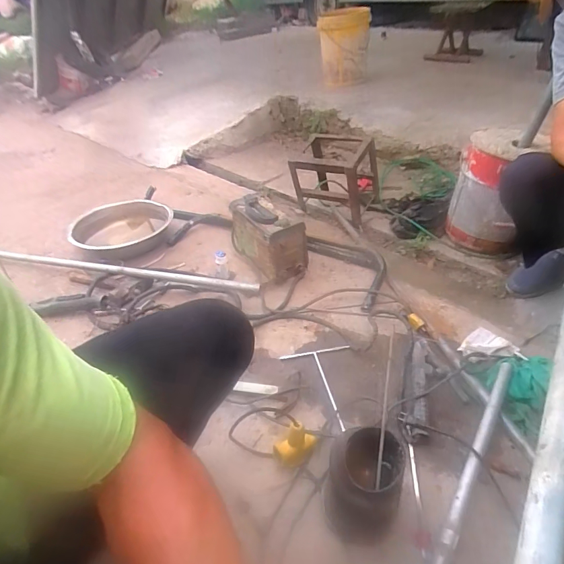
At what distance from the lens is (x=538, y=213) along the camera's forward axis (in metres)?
1.144

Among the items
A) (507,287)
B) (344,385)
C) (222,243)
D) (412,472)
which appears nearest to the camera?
(412,472)

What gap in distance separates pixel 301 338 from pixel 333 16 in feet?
7.410

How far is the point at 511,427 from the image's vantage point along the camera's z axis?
80.5cm

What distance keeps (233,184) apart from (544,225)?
1391 millimetres

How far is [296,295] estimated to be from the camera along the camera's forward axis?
1.229 m

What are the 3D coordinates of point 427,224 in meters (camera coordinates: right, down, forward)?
(0.566, -0.224, 1.491)

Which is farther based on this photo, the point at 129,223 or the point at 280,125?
the point at 280,125

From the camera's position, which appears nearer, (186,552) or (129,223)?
(186,552)

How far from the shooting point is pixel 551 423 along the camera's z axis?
416 mm

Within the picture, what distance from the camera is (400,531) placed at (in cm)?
68.1

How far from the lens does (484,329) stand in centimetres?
106.5

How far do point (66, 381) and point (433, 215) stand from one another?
1458 millimetres

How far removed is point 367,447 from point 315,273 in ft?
2.412

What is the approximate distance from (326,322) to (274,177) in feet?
3.872

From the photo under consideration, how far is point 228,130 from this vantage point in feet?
7.617

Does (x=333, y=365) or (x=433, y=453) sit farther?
(x=333, y=365)

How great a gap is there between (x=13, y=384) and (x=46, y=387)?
21 millimetres

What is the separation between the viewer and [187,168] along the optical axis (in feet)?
7.168

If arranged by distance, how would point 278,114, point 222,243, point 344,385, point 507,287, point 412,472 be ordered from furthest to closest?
point 278,114 > point 222,243 > point 507,287 > point 344,385 > point 412,472

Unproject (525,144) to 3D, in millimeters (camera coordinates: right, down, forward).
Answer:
(788, -446, 1242)

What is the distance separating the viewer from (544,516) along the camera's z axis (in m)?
0.341

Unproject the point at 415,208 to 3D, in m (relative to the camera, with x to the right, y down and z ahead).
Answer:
(0.544, -0.300, 1.562)
